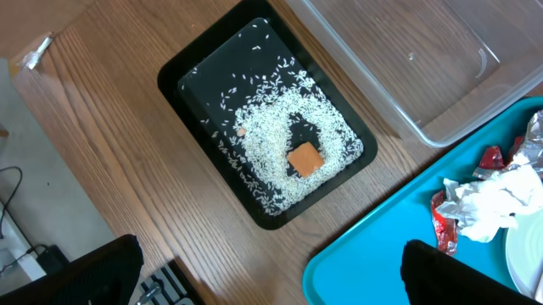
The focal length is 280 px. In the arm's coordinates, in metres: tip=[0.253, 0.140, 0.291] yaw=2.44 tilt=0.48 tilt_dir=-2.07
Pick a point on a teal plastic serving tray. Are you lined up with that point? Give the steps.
Teal plastic serving tray: pixel (351, 274)
Going straight down, the gripper lands at: (293, 180)
Error right in the picture ≈ 0.083 m
Error up in the picture ≈ -0.129 m
Picture right, in the arm's axes = (cos(yaw), sin(yaw)) = (cos(2.44), sin(2.44)) = (-0.764, 0.645)
Picture up, in the arm's axes = (-sin(yaw), cos(yaw)) = (-0.645, -0.764)
Move = error right × picture right + error up × picture up = 0.083 × (-0.764, 0.645) + (-0.129) × (-0.645, -0.764) = (0.020, 0.152) m
Goal = tip + move = (0.253, 0.140) + (0.020, 0.152) = (0.273, 0.292) m
Length of the move = √(0.020² + 0.152²) = 0.153 m
Lined up (within 0.02 m)? 0.153 ≥ 0.02, so no
